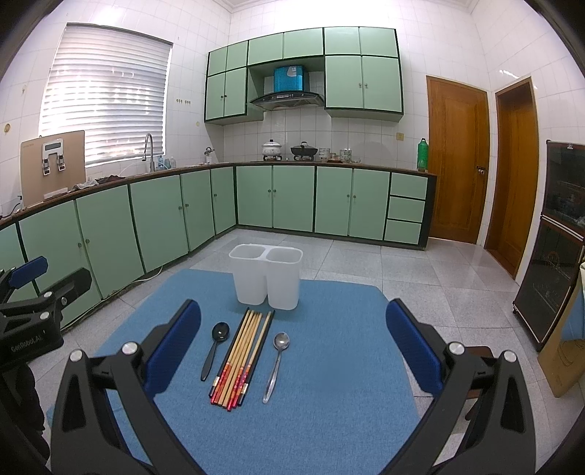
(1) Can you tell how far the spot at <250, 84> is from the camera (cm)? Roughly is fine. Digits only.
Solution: 216
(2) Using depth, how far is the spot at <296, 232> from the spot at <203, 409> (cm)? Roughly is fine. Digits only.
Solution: 222
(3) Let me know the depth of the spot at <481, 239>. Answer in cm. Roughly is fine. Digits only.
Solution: 212
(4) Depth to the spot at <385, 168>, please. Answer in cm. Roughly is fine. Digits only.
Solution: 190
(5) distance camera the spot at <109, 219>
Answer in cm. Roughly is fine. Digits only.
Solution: 108
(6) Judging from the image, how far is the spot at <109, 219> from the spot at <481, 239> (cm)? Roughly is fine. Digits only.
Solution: 371
